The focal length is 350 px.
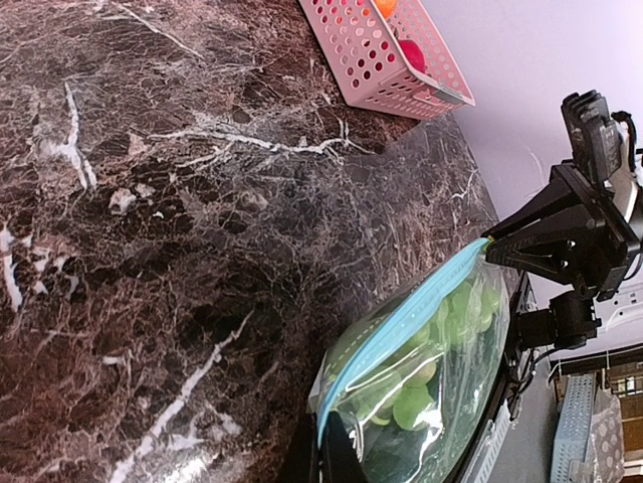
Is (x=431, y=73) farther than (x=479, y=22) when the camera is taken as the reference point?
No

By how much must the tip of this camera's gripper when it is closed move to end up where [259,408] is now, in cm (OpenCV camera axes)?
(-3.3, 4.2, 9.2)

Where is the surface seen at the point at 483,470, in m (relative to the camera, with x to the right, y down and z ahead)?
(0.219, 0.290, 0.337)

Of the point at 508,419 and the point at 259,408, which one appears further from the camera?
the point at 508,419

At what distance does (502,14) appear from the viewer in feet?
1.67

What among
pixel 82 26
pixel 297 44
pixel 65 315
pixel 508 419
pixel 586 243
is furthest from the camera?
pixel 508 419

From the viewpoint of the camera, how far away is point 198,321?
0.18 metres

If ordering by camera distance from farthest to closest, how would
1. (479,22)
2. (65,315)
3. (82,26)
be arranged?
(479,22), (82,26), (65,315)

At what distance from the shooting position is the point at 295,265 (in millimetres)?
233

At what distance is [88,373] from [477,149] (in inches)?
29.07

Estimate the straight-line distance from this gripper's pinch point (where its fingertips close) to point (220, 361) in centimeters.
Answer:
10.1

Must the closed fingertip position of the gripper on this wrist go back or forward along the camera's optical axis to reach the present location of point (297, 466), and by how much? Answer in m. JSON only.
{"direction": "back", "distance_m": 0.028}

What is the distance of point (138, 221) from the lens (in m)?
0.17

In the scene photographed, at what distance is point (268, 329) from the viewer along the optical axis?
20.5 cm

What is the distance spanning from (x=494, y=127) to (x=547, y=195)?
496 millimetres

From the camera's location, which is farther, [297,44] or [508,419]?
[508,419]

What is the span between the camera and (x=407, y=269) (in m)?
0.33

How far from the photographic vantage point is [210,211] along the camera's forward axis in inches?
7.87

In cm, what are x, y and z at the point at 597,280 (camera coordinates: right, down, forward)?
(20.1, 2.6, 18.5)

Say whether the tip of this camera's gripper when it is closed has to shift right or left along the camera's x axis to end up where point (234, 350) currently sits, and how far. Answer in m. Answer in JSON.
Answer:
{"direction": "left", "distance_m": 0.047}

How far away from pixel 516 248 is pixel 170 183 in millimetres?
229

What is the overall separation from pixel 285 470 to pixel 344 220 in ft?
0.75

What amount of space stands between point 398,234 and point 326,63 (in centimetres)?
19.5

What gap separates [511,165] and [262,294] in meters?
0.63

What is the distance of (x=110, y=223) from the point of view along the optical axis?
0.16 metres

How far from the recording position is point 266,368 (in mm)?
196

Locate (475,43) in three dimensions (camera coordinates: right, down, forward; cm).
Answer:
(33.4, -40.7, 57.1)
